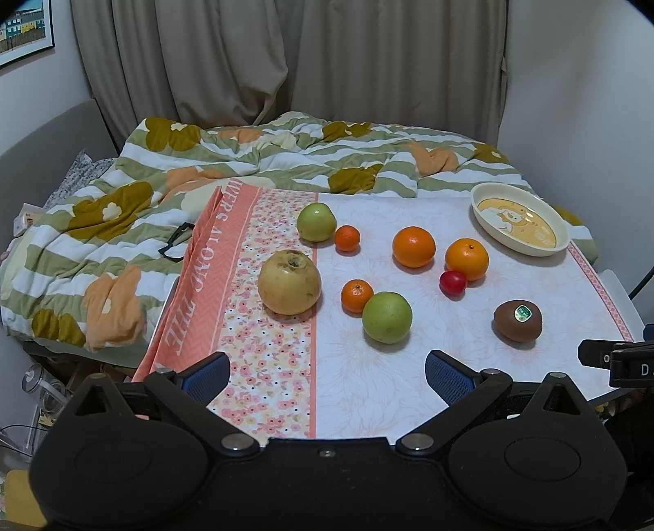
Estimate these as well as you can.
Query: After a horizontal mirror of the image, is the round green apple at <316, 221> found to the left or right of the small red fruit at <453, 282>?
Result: right
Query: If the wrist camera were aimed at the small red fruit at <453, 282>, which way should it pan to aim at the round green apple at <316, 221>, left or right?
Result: left
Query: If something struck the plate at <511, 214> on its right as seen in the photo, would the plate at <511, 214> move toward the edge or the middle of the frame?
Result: the middle
